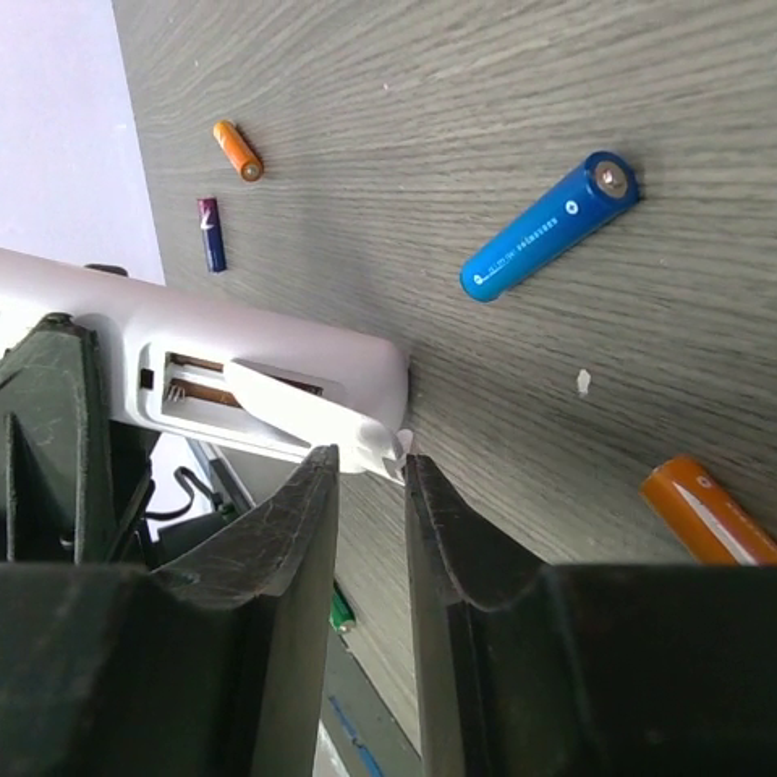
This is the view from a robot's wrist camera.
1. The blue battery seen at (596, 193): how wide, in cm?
roughly 1.0 centimetres
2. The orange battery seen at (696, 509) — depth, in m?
About 0.094 metres from the camera.
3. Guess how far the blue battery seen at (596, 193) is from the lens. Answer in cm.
Somewhere near 9.7 centimetres.
